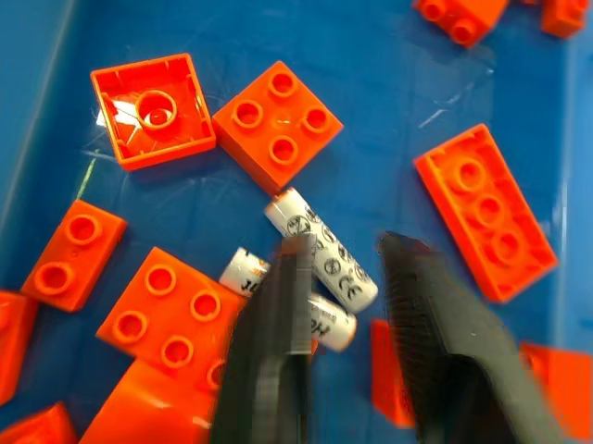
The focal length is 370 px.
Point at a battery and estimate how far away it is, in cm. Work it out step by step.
Position in the image: (291, 215)
Edges: (276, 196), (368, 305)
Size in pixels = sqrt((368 - 276)**2 + (305 - 196)**2) = 143 px
Physical size ~ 4.9 cm
Depth = focal length * physical size / size in pixels = 370 * 4.9 / 143 = 12.7 cm
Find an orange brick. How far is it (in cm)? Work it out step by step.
Position in the image: (62, 277)
Edges: (48, 303), (100, 209)
Size in pixels = sqrt((100 - 48)**2 + (303 - 209)**2) = 107 px
Physical size ~ 3.0 cm
Depth = focal length * physical size / size in pixels = 370 * 3.0 / 107 = 10.4 cm
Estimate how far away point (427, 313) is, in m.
0.066
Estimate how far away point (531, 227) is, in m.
0.138
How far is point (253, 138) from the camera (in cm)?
12.1
